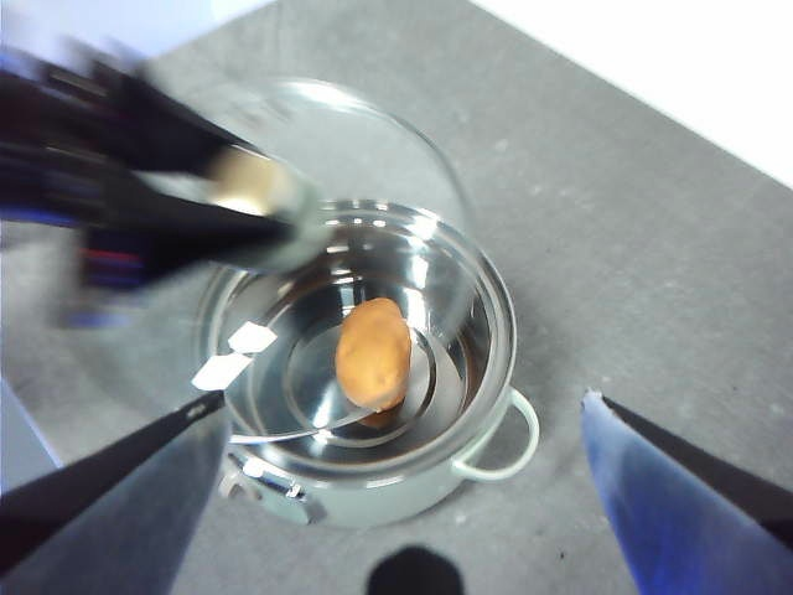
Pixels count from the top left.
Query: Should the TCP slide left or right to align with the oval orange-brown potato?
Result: left
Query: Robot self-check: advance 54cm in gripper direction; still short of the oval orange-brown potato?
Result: no
